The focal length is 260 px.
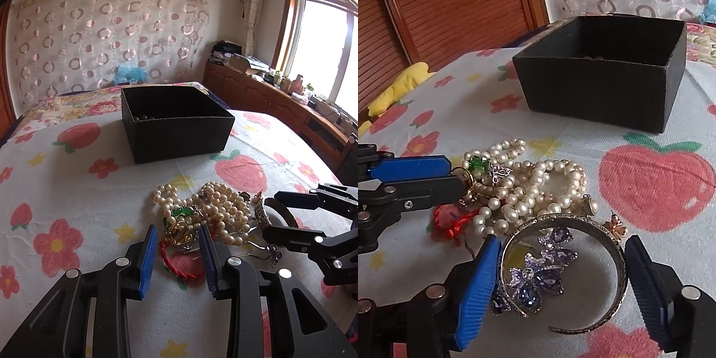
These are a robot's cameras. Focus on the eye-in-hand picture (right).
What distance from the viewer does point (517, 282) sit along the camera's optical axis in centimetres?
11.5

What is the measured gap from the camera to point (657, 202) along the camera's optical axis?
5.60 inches

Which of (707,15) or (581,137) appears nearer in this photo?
(581,137)

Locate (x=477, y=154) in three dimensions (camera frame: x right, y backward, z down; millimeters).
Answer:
(-43, -186, -17)

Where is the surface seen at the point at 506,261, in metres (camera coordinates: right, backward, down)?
(-0.015, -0.121, 0.039)

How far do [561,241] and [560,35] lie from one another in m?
0.212

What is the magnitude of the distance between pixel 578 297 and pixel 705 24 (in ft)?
6.344

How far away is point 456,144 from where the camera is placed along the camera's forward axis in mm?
237

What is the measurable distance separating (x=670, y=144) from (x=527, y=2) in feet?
4.358

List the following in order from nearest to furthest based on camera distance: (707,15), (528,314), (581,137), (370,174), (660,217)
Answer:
(528,314)
(660,217)
(370,174)
(581,137)
(707,15)

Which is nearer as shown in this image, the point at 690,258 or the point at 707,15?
the point at 690,258

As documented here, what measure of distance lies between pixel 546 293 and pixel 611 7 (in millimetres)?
2192

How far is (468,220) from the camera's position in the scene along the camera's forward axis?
156mm

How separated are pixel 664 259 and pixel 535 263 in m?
0.066

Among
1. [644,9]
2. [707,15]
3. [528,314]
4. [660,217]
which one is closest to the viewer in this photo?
[528,314]

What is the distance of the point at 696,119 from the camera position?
0.586 ft

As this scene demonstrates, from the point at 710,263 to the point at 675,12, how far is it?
2.052 metres

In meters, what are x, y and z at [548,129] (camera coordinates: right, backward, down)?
(0.009, -0.214, -0.041)

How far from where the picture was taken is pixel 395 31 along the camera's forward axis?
71.8 cm

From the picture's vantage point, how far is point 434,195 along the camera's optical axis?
0.480ft

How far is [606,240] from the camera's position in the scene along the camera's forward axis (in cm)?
12.0

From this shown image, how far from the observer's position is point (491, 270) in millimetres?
102

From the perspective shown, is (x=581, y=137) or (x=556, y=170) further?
(x=581, y=137)
